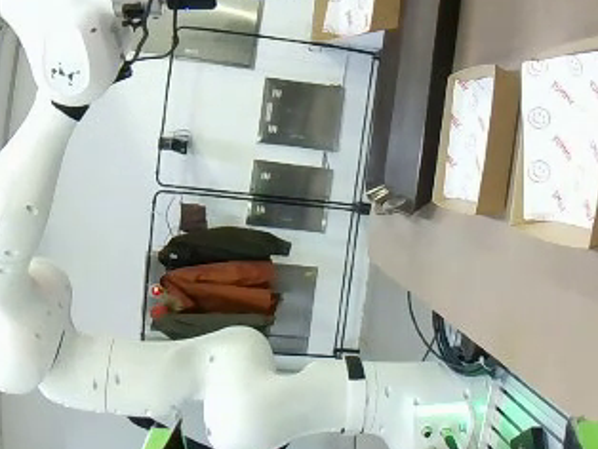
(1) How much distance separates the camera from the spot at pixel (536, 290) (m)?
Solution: 0.550
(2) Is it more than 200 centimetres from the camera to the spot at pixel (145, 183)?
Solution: Yep.
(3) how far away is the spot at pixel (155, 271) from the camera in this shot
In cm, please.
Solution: 432.7
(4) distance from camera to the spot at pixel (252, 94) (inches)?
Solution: 173.0
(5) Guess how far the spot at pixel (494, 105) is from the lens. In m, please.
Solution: 0.619
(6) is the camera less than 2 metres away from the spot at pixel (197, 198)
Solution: Nope.
